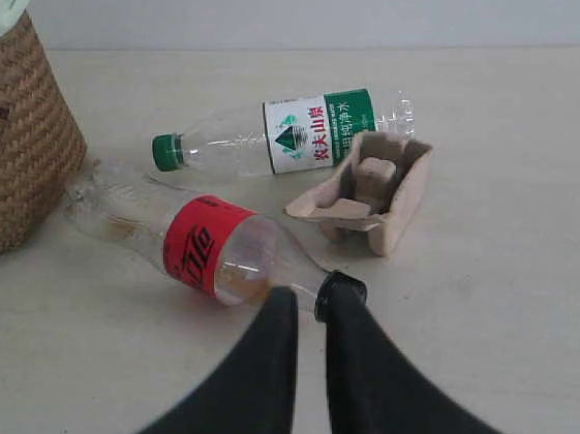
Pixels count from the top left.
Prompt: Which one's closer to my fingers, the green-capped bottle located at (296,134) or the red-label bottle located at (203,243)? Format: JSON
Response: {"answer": "red-label bottle"}

